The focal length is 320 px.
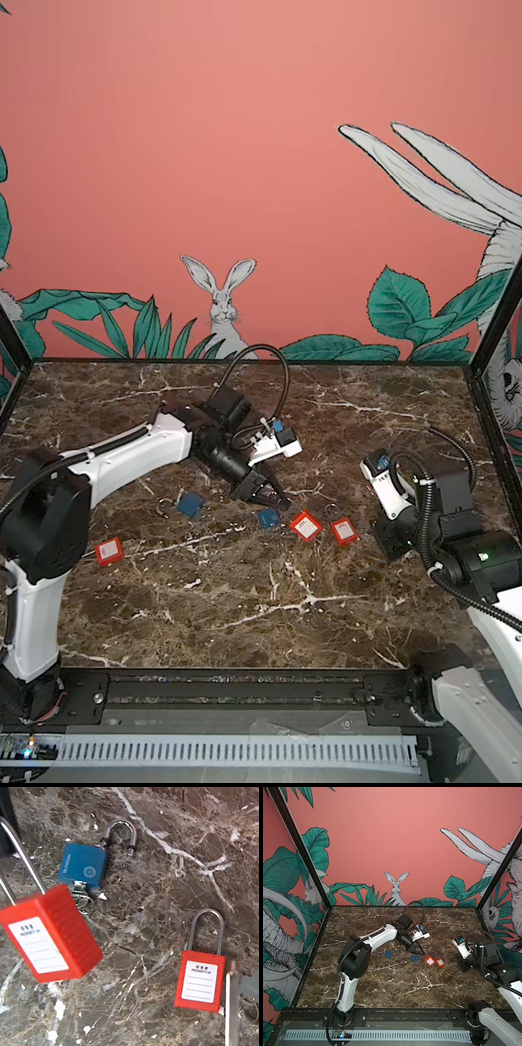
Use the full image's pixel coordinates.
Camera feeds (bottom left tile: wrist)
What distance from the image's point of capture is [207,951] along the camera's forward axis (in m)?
0.293

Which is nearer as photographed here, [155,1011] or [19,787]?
[155,1011]

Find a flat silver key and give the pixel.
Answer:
(232,1020)

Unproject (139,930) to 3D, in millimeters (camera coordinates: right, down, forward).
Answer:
(12, 13, 310)

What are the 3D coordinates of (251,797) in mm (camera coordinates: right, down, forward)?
(132, -122, 330)

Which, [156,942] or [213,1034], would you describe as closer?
[213,1034]

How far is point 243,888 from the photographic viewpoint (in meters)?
0.304

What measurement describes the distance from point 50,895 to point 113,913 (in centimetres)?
14.0

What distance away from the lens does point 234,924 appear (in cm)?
29.5

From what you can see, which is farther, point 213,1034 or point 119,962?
point 119,962

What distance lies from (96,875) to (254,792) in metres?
0.186

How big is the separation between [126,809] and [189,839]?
0.072 meters

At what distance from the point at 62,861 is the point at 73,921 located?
5.88 inches

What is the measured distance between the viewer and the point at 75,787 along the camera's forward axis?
363 millimetres

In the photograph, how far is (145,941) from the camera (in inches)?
12.07

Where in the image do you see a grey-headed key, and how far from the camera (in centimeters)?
[253,988], 27.4 centimeters

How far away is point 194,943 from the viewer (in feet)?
0.976

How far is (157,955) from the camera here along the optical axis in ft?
0.986

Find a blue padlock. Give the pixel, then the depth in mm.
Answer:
[82, 866], 321 mm

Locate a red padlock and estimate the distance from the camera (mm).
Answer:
(49, 933), 184 mm

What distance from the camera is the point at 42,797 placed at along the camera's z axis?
366 mm
